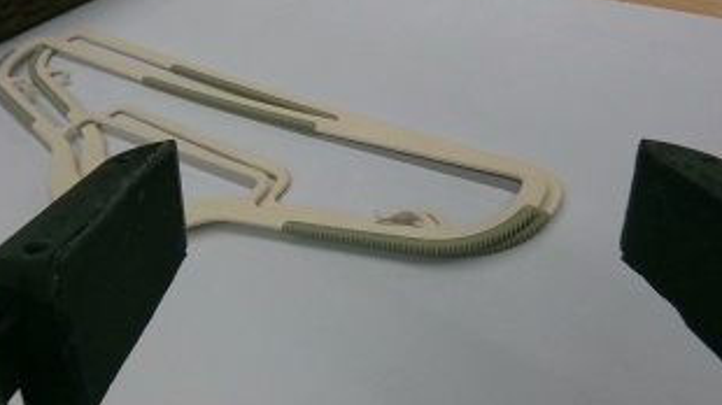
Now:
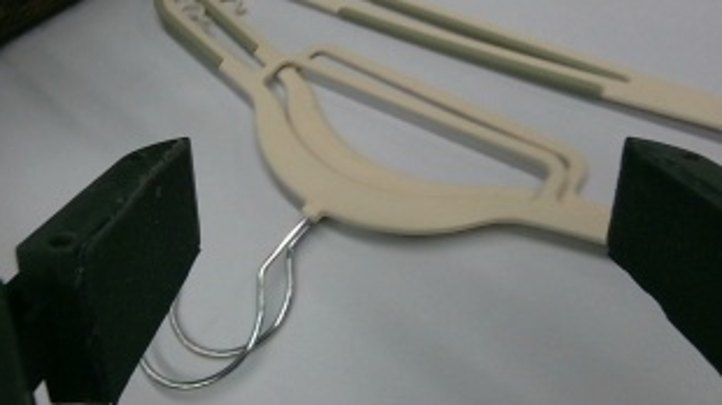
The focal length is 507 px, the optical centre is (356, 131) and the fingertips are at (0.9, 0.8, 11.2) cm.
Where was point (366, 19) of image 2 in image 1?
[162, 85]
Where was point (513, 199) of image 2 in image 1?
[225, 204]
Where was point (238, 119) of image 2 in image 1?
[39, 165]
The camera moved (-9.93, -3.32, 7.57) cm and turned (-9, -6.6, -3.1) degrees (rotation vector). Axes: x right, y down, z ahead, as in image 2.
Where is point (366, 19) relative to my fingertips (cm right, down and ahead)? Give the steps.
Match in image 1: (162, 85)
Lens distortion: small
Corrected for the turn = (162, 85) rotated by (9, 6.6, 3.1) degrees = (227, -3)
Disparity in x = 227 - 366 = -139 px
Pixels from centre = 227 - 356 = -129 px
Depth = (focal length × move right - pixels from centre × move ahead) / disparity = (507 × (-9.93) - (-129) × 7.57) / (-139) = (-5034.51 - (-976.53)) / (-139) = -4057.98 / (-139) = 29.2 cm
Right of the camera = (x - centre x) × depth / focal length = (366 - 356) × 29.2 / 507 = 0.6 cm
Down from the camera = (y - centre y) × depth / focal length = (19 - 131) × 29.2 / 507 = -6.5 cm
From the fingertips = (right, down, depth) - fingertips = (0.6, -6.5, 29.2) - (0.9, 0.8, 11.2) = (-0.3, -7.3, 18.0) cm
Is that point where the fingertips would close? no
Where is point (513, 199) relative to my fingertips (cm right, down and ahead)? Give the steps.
Match in image 1: (225, 204)
Lens distortion: small
Corrected for the turn = (225, 204) rotated by (9, 6.6, 3.1) degrees = (285, 118)
Disparity in x = 285 - 513 = -228 px
Pixels from centre = 285 - 356 = -71 px
Depth = (focal length × move right - pixels from centre × move ahead) / disparity = (507 × (-9.93) - (-71) × 7.57) / (-228) = (-5034.51 - (-537.47)) / (-228) = -4497.04 / (-228) = 19.7 cm
Right of the camera = (x - centre x) × depth / focal length = (513 - 356) × 19.7 / 507 = 6.1 cm
Down from the camera = (y - centre y) × depth / focal length = (199 - 131) × 19.7 / 507 = 2.6 cm
From the fingertips = (right, down, depth) - fingertips = (6.1, 2.6, 19.7) - (0.9, 0.8, 11.2) = (5.2, 1.8, 8.5) cm
Is that point where the fingertips would close? no
